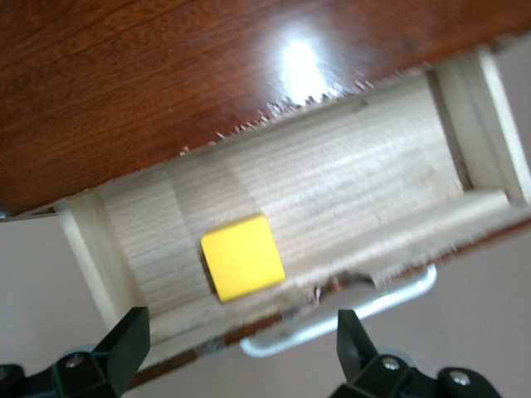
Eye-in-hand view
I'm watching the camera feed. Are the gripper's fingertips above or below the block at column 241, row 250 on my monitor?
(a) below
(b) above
a

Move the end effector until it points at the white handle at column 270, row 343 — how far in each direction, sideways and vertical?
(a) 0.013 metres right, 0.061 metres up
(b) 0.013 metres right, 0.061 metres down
b

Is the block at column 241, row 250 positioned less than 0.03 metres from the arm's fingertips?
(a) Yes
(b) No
b

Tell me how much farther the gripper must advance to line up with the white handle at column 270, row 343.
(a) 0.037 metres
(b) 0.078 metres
b

